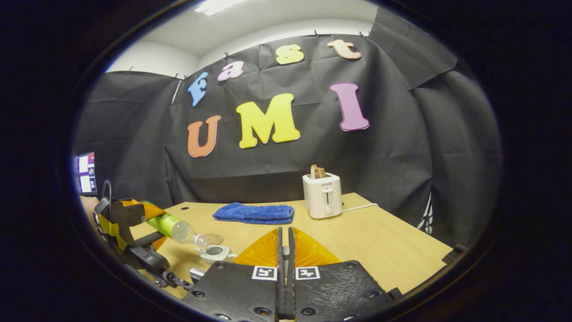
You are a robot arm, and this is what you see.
the folded blue towel at (254, 212) depth beyond the open white teapot at (214, 252) (centimetres): 31
the point at (253, 153) camera range (centimetres): 76
range to the wooden table at (379, 241) (centimetres): 23
the point at (401, 199) camera range (centimetres): 55
